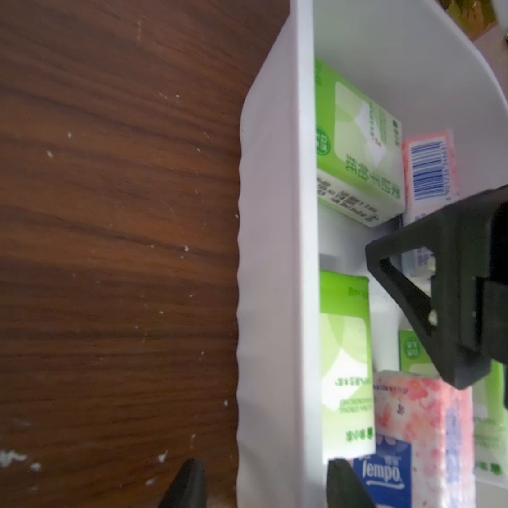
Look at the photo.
How far does the white storage box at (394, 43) sit from the gripper fingertips in inches? Roughly is fine. Format: JSON -> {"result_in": 7}
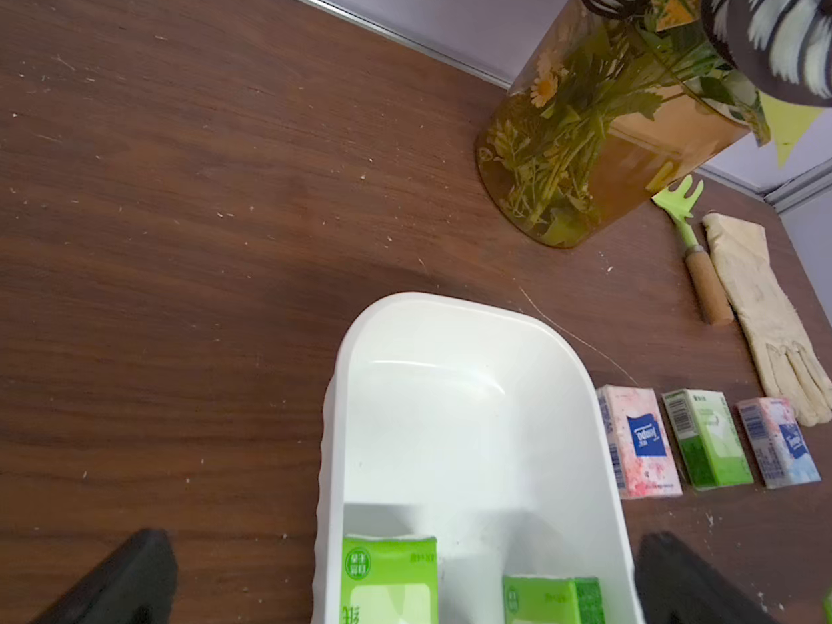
How far does the white storage box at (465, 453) sit from the gripper fingertips in inches? Roughly is fine. Format: JSON -> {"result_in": 8}
